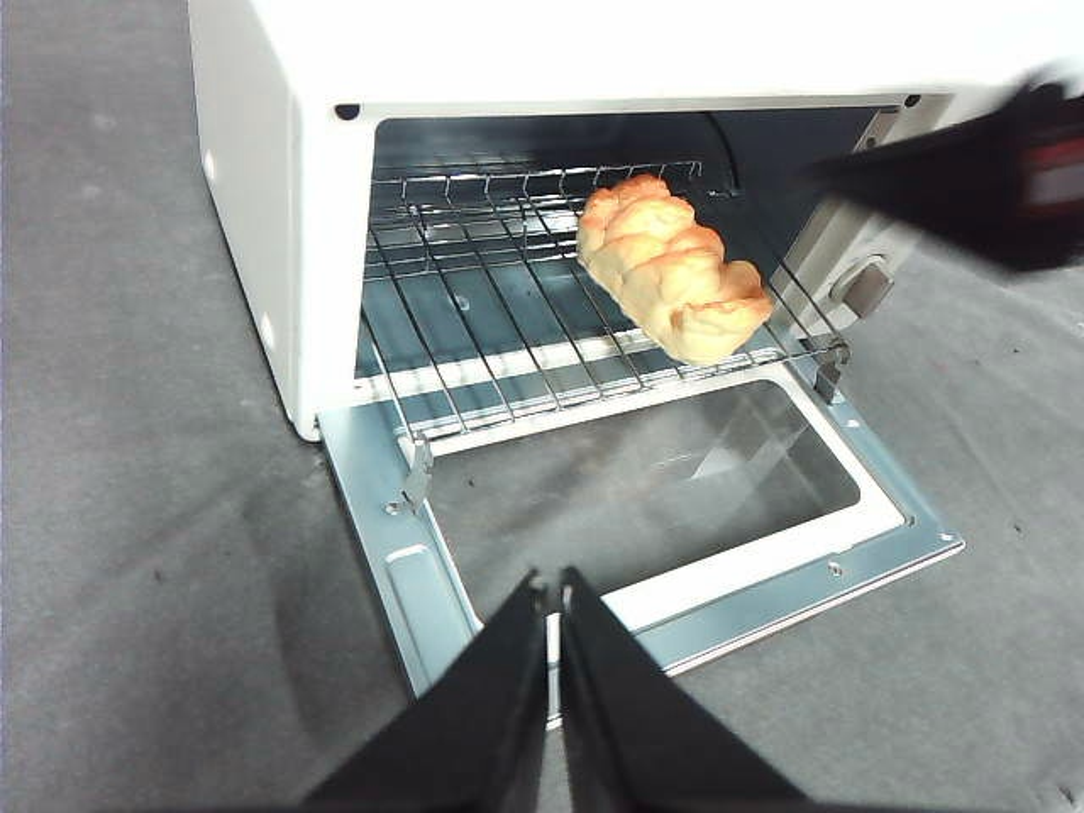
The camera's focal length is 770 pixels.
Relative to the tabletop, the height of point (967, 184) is 20.9 cm.
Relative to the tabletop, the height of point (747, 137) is 11.2 cm.
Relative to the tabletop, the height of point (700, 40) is 20.8 cm.
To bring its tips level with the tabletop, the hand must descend 21.4 cm.
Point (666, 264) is 11.8 cm above the tabletop.
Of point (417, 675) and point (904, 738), point (417, 675) is higher.
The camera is 32.9 cm above the tabletop.
